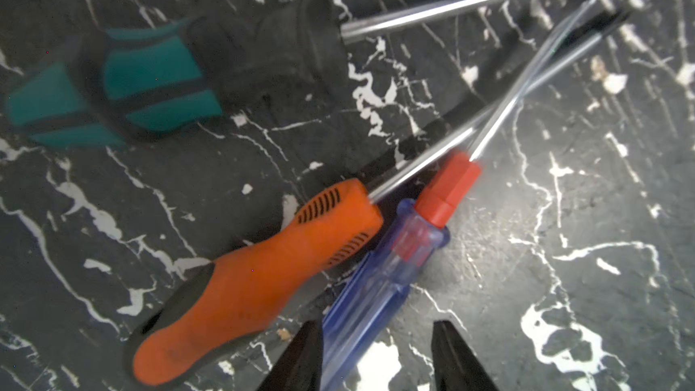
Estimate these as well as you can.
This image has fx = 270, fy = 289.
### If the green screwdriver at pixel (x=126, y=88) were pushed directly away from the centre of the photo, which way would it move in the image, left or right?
Left

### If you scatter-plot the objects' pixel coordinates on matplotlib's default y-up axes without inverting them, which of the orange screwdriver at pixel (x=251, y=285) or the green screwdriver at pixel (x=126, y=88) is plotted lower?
The green screwdriver

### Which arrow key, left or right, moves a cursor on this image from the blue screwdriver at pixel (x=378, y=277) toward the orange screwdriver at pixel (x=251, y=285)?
Left

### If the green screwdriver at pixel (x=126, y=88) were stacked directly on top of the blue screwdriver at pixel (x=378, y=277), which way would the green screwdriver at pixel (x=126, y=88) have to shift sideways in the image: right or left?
Right

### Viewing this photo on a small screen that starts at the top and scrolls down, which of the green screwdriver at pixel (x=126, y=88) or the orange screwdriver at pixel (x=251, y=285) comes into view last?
The orange screwdriver

